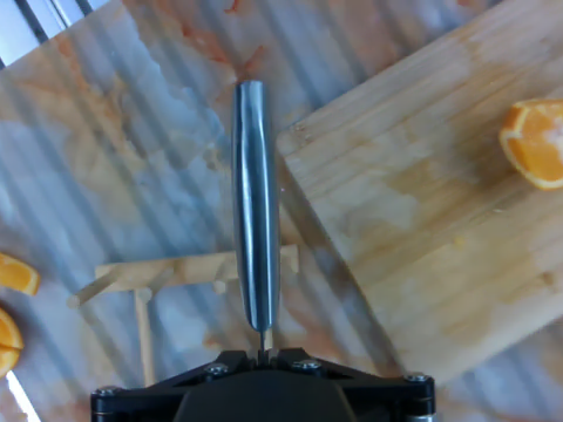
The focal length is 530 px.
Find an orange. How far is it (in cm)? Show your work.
Position in the image: (556, 134)
Opposite edges: (555, 99), (557, 187)
Span in the image = sqrt((557 - 555)^2 + (187 - 99)^2) = 88 px
True span ≈ 6.3 cm
Depth = focal length * true span / span in the image = 530 * 6.3 / 88 = 37.9 cm
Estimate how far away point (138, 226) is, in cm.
41.7
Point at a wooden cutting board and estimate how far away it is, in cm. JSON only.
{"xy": [477, 253], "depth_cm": 40.8}
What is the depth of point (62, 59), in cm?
40.5
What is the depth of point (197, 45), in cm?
40.7
